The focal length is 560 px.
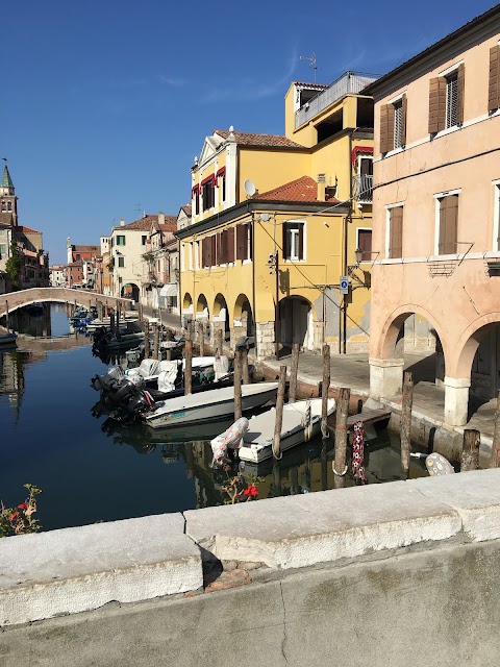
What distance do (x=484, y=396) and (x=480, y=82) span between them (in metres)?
9.02

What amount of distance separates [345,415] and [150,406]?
881 centimetres

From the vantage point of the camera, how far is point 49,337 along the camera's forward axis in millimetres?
51688

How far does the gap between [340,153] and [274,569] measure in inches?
1031

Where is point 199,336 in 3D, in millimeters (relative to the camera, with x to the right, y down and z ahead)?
(-3167, 163, 35312)

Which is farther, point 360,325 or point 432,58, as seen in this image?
point 360,325

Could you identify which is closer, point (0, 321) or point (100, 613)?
point (100, 613)

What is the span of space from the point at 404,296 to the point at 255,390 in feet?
24.2

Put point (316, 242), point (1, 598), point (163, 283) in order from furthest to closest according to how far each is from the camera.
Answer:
point (163, 283)
point (316, 242)
point (1, 598)

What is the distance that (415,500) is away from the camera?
2729mm

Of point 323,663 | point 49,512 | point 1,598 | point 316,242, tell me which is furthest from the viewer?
point 316,242

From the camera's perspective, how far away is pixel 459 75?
1380 centimetres

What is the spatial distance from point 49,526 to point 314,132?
23675 mm

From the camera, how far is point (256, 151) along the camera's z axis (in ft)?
94.7

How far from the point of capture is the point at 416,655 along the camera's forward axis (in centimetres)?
244

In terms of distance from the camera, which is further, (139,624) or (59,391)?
(59,391)

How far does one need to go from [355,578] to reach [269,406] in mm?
19993

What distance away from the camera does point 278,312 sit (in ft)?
87.5

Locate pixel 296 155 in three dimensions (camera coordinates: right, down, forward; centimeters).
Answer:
(241, -922, 2923)

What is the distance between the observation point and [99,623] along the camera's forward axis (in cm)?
204

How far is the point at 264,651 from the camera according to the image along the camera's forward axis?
2230 mm

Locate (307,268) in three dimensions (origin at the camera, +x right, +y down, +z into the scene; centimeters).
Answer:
(272, -307, 2655)

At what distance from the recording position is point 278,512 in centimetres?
260
